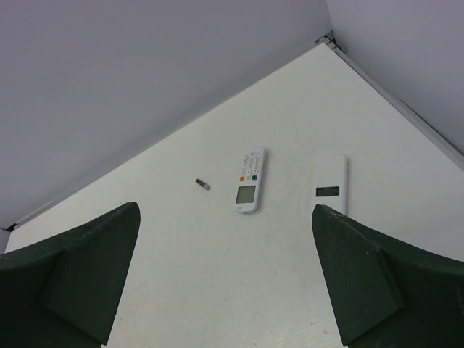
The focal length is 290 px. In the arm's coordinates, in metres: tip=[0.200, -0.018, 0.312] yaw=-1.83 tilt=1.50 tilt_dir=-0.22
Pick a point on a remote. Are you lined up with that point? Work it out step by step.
Remote: at (250, 177)
Spot straight below the gripper: (341, 309)
Offset right in the picture ≈ -0.113 m
Offset up in the picture ≈ 0.238 m
Picture right, in the arm's axes = (cos(yaw), sin(yaw)) = (cos(-1.83), sin(-1.83)) = (-0.256, -0.967)
Picture up, in the arm's axes = (-sin(yaw), cos(yaw)) = (0.967, -0.256)
Move = offset right × picture right + offset up × picture up = -0.113 × (-0.256, -0.967) + 0.238 × (0.967, -0.256) = (0.259, 0.048) m
New position = tip + move = (0.200, -0.018) + (0.259, 0.048) = (0.459, 0.030) m
Distance to move = √(0.259² + 0.048²) = 0.263 m
Lined up (within 0.02 m)? 0.263 ≥ 0.02, so no
